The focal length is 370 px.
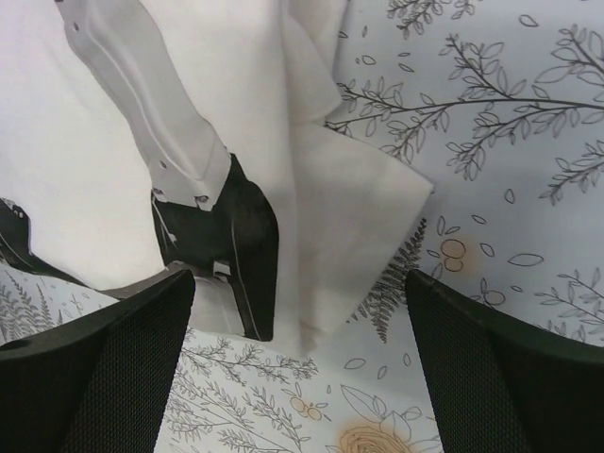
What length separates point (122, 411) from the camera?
9.1cm

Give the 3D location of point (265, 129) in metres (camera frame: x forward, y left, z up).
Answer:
(0.119, 0.012, 0.032)

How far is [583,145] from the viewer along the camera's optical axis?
11.4 centimetres

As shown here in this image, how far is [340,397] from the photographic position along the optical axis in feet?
0.62

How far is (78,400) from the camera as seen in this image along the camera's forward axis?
0.07m

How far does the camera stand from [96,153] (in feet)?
0.51

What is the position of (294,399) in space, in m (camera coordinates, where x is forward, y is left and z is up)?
(0.204, 0.004, -0.094)

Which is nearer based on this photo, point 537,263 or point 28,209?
point 537,263

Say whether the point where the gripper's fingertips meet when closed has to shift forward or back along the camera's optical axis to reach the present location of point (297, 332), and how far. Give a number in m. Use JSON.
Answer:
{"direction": "forward", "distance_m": 0.021}

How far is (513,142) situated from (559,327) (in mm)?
69

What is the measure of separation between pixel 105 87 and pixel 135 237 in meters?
0.06

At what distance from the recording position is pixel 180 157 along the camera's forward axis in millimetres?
140

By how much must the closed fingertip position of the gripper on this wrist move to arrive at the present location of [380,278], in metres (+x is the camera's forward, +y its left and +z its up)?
(0.010, -0.035, -0.002)

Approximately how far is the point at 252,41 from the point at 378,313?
0.389 feet

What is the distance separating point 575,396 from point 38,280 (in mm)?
341

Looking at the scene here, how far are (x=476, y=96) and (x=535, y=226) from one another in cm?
4.9

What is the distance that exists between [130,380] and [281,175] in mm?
75

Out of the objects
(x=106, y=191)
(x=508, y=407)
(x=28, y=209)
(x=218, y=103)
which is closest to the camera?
(x=508, y=407)

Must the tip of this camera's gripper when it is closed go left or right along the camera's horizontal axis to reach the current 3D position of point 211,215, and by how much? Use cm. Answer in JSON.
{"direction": "left", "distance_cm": 3.3}

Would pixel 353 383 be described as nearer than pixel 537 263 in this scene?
No

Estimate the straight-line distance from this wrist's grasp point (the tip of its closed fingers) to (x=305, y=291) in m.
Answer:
0.03

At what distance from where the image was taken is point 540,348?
72mm

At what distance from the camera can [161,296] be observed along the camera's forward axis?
11.4cm

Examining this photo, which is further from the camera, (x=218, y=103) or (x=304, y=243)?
(x=304, y=243)

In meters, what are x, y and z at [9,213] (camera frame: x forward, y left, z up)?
(0.189, 0.151, 0.009)

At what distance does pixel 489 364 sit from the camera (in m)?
0.08

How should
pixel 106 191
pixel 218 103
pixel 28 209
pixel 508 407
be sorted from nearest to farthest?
pixel 508 407, pixel 218 103, pixel 106 191, pixel 28 209
